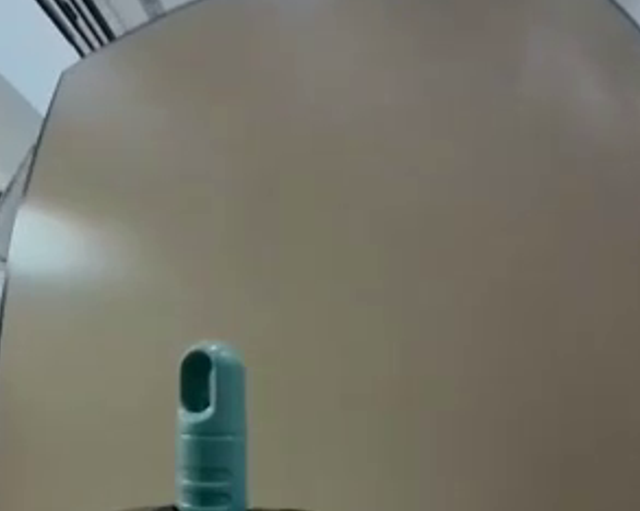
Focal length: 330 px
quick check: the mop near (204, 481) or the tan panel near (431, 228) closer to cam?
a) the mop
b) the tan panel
a)
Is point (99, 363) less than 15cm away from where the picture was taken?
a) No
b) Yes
a)
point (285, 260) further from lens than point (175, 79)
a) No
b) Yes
a)
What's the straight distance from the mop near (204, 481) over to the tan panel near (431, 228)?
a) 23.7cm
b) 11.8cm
a)
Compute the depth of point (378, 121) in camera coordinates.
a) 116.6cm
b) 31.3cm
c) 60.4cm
b)
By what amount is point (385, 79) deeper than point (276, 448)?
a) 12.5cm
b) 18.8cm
a)
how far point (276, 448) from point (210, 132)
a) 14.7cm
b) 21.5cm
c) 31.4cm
c)
